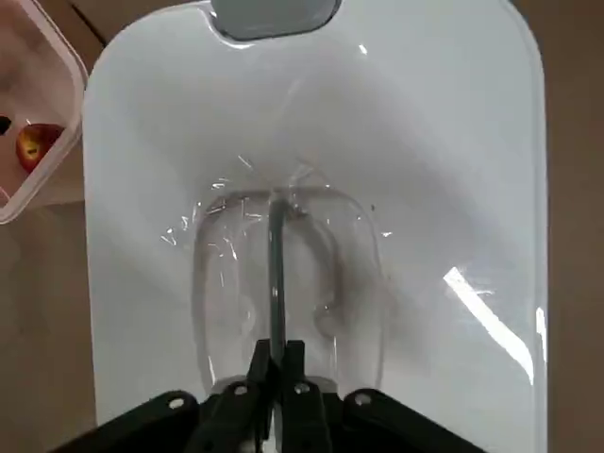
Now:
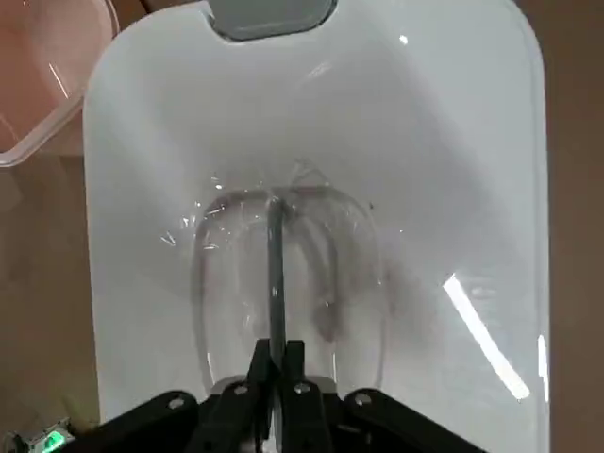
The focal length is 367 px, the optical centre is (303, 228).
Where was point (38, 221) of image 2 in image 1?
[40, 273]
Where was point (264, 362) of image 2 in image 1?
on the gripper
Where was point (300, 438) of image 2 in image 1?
on the gripper
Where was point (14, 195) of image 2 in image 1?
[13, 252]
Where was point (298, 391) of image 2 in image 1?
on the gripper
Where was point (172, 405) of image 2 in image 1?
on the gripper
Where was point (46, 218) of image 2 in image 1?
[47, 269]
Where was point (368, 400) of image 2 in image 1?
on the gripper
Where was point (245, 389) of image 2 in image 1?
on the gripper
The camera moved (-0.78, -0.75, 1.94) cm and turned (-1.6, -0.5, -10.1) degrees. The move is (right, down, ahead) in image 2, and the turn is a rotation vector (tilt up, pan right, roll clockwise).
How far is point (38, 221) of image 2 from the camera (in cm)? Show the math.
In image 1: (40, 273)
Lens distortion: small
Corrected for the turn = (40, 273) rotated by (1.6, 0.5, 10.1) degrees = (42, 216)
Disparity in y = 216 - 221 = -5 px, too small to triangulate
Depth by eye ~ 56.4 cm
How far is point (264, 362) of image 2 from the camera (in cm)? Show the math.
In image 1: it moves with the camera, so can't triangulate
Depth by eye ~ 13.1 cm
